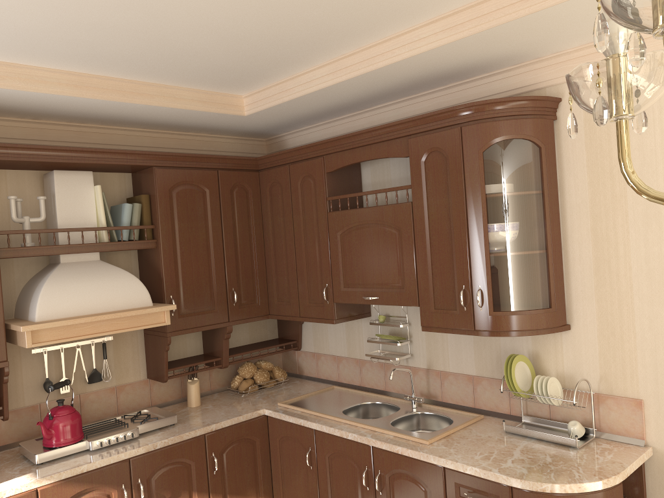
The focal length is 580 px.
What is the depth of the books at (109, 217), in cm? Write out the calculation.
Edges: (102, 190), (115, 241)
Physical size ~ 28.9 cm
Size in the image = sqrt((115 - 102)**2 + (241 - 190)**2) = 53 px
Depth = focal length * physical size / size in the image = 580 * 28.9 / 53 = 316.3 cm
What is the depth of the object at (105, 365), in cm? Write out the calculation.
Edges: (105, 342), (105, 381)
Physical size ~ 22.1 cm
Size in the image = 381 - 342 = 39 px
Depth = focal length * physical size / size in the image = 580 * 22.1 / 39 = 328.7 cm
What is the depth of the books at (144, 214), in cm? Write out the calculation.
Edges: (137, 195), (143, 240)
Physical size ~ 25.9 cm
Size in the image = sqrt((143 - 137)**2 + (240 - 195)**2) = 45 px
Depth = focal length * physical size / size in the image = 580 * 25.9 / 45 = 333.8 cm
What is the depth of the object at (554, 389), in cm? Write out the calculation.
Edges: (553, 376), (556, 405)
Physical size ~ 12.6 cm
Size in the image = sqrt((556 - 553)**2 + (405 - 376)**2) = 29 px
Depth = focal length * physical size / size in the image = 580 * 12.6 / 29 = 252.0 cm
